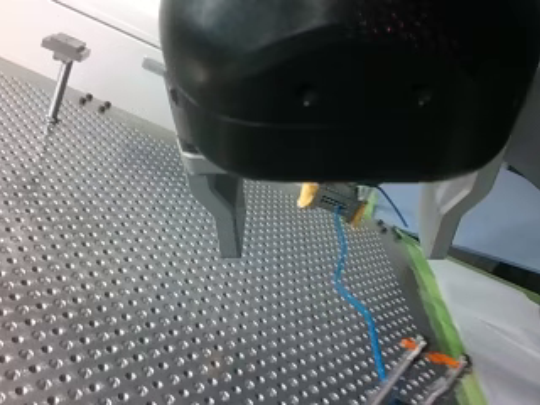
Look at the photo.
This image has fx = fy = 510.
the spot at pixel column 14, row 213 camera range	483 millimetres
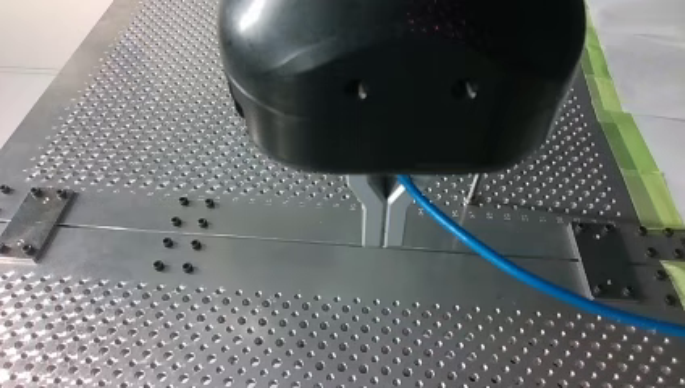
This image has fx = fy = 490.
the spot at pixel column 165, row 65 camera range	751 millimetres
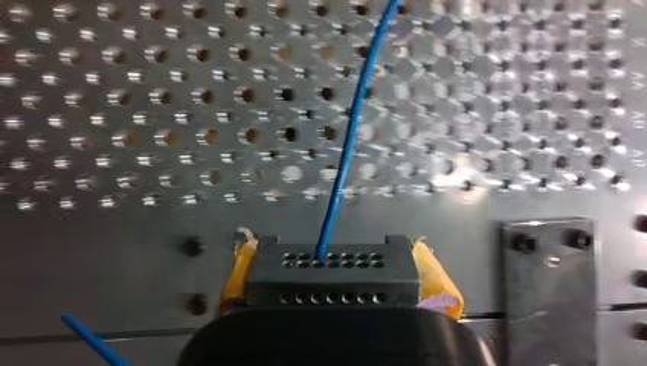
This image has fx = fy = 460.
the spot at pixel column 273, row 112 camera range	229 millimetres
